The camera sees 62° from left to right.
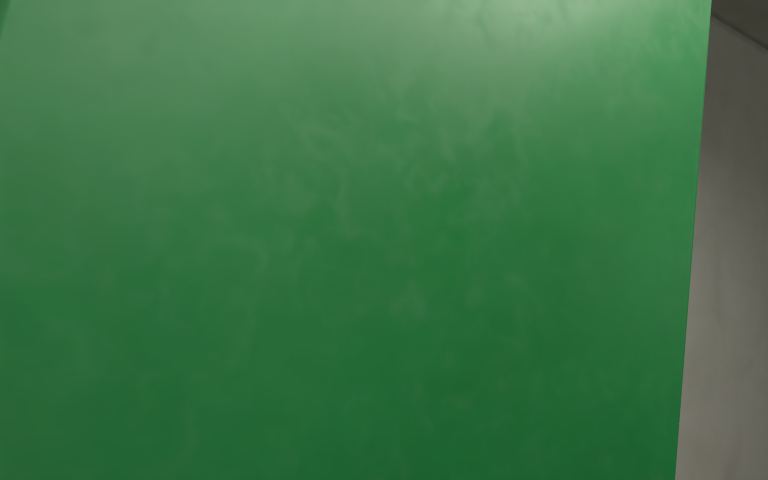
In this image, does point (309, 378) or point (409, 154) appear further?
point (409, 154)

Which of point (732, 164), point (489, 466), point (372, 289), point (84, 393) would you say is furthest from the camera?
point (732, 164)

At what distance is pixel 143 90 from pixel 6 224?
0.377 ft

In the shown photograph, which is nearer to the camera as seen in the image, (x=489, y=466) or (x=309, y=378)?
(x=309, y=378)

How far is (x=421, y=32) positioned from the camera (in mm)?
521

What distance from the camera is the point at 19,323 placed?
0.37 meters

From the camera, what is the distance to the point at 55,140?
384 mm

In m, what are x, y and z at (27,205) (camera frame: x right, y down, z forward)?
(-0.207, -0.020, 0.375)

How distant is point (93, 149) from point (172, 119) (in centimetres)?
5.2

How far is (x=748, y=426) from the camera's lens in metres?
3.71

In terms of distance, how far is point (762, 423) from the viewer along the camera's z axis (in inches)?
148.61

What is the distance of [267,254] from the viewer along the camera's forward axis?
1.458 ft

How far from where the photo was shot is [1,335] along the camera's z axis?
364 millimetres

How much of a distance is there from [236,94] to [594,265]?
0.36 meters

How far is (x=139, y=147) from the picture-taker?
40.8cm

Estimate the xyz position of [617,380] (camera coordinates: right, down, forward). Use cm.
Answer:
(21.9, 13.2, 60.5)

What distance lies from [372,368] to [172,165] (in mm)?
202

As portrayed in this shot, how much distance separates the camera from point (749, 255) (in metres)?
3.83

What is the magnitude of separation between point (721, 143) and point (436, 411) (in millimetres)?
3856

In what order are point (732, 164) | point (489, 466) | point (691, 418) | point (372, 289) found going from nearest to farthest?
point (372, 289) < point (489, 466) < point (691, 418) < point (732, 164)

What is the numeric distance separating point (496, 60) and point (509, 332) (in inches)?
9.21

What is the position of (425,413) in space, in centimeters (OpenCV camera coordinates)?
(3.2, 13.4, 49.8)

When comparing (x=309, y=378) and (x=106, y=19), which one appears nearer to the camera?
(x=106, y=19)
